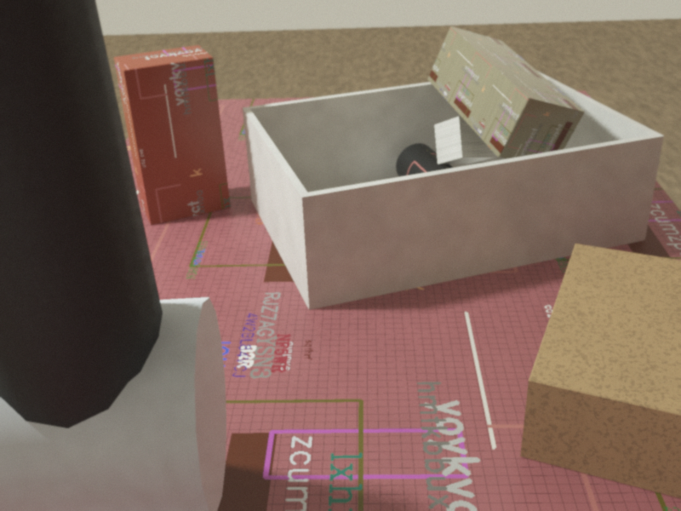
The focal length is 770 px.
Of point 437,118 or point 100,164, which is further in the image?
point 437,118

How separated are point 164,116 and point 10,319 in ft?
2.01

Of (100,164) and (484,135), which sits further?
(484,135)

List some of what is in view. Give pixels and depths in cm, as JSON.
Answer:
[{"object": "block", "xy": [460, 143], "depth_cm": 86.2}, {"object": "box", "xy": [502, 96], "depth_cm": 78.6}]

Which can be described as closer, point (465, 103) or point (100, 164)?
point (100, 164)

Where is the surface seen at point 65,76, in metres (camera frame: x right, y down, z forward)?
(-0.086, -0.056, 0.243)

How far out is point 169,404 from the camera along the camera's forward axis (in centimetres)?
31.6

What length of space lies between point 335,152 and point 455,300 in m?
0.29

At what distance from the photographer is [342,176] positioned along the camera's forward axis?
97.8 centimetres

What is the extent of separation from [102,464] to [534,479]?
0.34 meters

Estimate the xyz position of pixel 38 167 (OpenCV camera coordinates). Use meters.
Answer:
(-0.097, -0.028, 0.249)

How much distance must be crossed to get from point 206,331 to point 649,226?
2.160 feet

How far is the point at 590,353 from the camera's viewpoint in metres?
0.56

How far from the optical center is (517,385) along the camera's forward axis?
639mm

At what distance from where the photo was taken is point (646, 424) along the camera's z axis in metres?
0.51

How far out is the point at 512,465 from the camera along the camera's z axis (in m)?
0.56

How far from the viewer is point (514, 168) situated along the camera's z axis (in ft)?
2.44

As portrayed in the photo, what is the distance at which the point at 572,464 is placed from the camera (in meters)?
0.55
